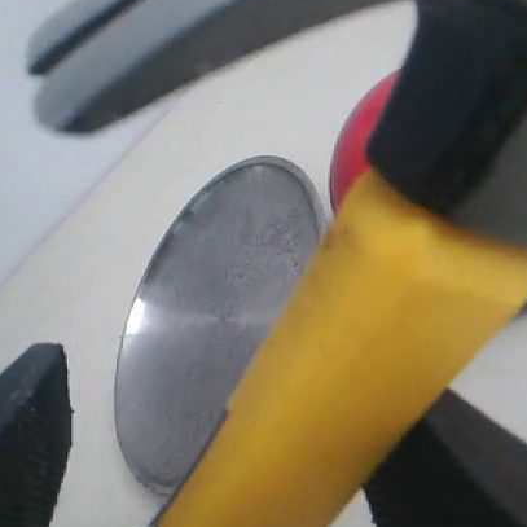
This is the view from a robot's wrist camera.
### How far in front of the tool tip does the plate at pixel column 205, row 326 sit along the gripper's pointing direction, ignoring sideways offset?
243 mm

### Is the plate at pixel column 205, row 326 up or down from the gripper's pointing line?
down

